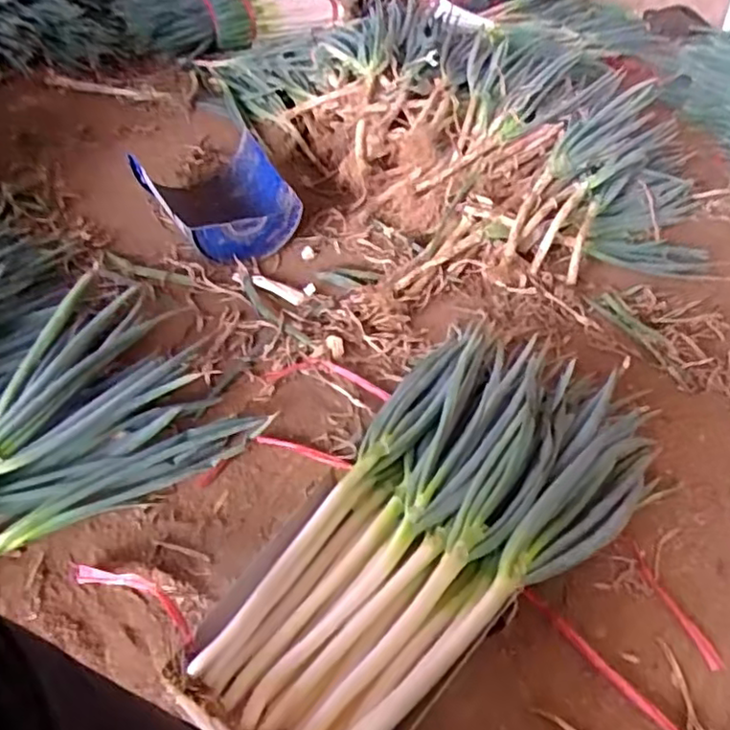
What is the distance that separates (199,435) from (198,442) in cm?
1.3

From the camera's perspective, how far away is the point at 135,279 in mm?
1570

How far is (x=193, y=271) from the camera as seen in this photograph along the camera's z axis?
5.244ft

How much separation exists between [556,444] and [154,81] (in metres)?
2.281

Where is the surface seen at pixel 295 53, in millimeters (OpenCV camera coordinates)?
(-259, -1164, 2494)

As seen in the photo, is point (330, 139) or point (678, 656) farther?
point (330, 139)

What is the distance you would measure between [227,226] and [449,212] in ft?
1.881

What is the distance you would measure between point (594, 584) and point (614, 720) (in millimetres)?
204

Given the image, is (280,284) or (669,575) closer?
(669,575)

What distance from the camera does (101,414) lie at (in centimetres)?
117.9

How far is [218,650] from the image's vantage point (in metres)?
0.830

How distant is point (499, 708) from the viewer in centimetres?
90.1

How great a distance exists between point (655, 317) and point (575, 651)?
0.931 metres

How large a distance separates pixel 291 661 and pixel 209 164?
1.601 meters

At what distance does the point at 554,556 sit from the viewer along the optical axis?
0.936 m

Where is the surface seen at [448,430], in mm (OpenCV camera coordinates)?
(140, 109, 1112)

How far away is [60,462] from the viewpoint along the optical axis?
1097 mm

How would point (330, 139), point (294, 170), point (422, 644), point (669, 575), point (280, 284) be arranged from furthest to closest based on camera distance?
1. point (294, 170)
2. point (330, 139)
3. point (280, 284)
4. point (669, 575)
5. point (422, 644)

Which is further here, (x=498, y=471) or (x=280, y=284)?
(x=280, y=284)

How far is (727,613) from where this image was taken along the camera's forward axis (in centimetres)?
102.9

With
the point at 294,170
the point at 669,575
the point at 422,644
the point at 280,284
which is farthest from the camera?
the point at 294,170

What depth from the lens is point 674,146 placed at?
2.074 meters

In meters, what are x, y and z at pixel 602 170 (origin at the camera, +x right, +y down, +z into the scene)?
(0.661, -0.544, 1.864)
